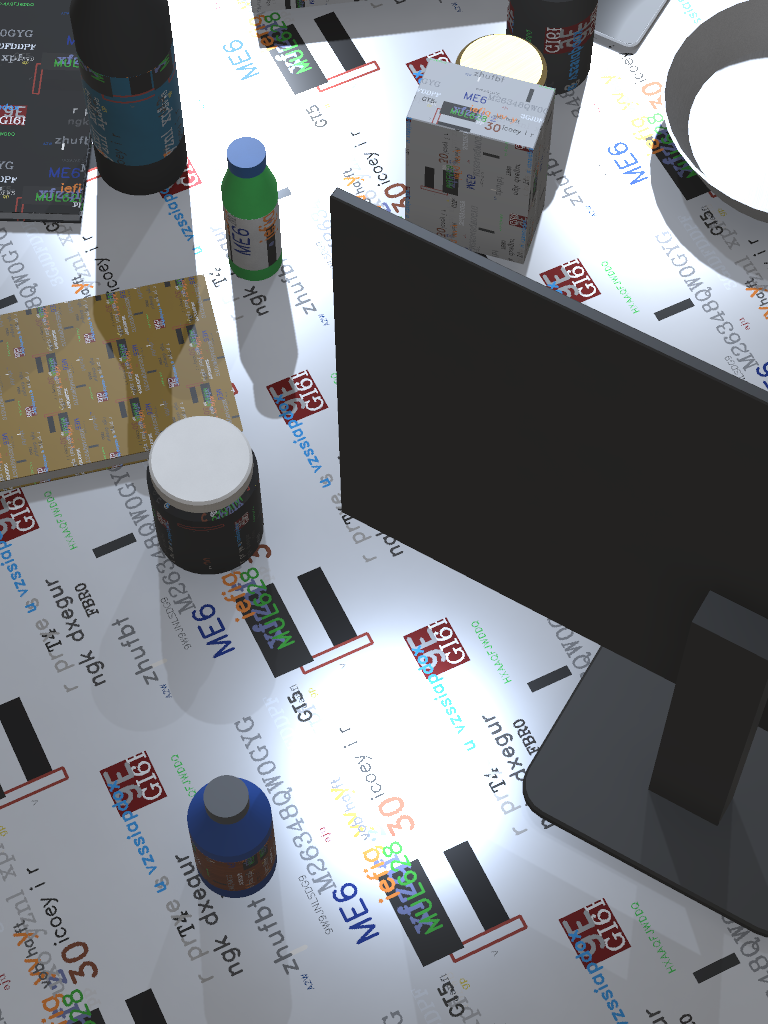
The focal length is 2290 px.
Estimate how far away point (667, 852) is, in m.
1.61
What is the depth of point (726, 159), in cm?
191.4
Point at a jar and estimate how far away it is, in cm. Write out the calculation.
Position in the image: (205, 495)
Endpoints: (151, 504), (259, 486)
Span in pixels = √((259 − 151)² + (504 − 486)²) = 109 px
Actual span ≈ 7.9 cm
Distance from the camera = focal length × actual span / span in pixels = 2290 × 7.9 / 109 = 166.0 cm
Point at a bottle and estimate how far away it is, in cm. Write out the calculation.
Position in the image: (251, 211)
Endpoints: (223, 211), (278, 206)
Span in pixels = √((278 − 223)² + (211 − 206)²) = 55 px
Actual span ≈ 4.4 cm
Distance from the camera = focal length × actual span / span in pixels = 2290 × 4.4 / 55 = 183.2 cm
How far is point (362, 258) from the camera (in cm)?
132.0
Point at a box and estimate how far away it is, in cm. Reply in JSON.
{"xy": [478, 158], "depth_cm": 176.6}
